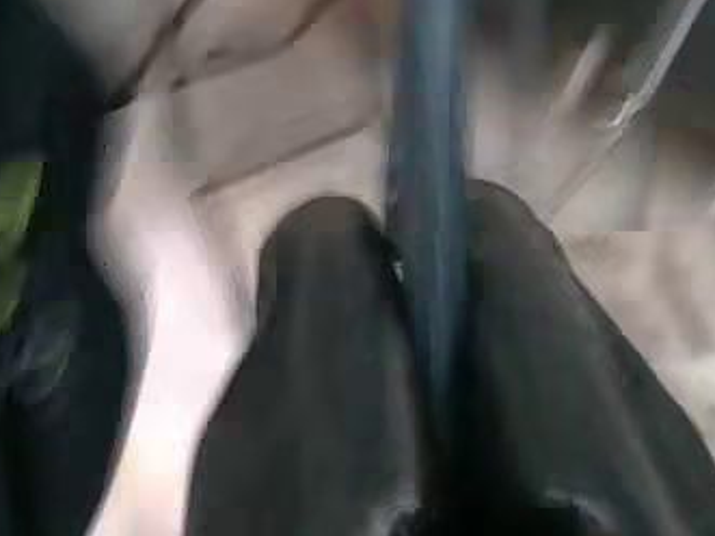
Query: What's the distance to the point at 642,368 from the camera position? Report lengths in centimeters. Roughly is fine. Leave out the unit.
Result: 7
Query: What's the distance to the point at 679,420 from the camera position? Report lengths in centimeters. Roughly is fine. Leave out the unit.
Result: 7
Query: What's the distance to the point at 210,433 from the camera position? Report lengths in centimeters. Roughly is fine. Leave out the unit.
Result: 7
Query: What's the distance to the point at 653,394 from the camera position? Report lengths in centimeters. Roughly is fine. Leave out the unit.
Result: 7
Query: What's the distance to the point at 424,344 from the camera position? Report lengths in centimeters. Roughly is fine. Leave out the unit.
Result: 7
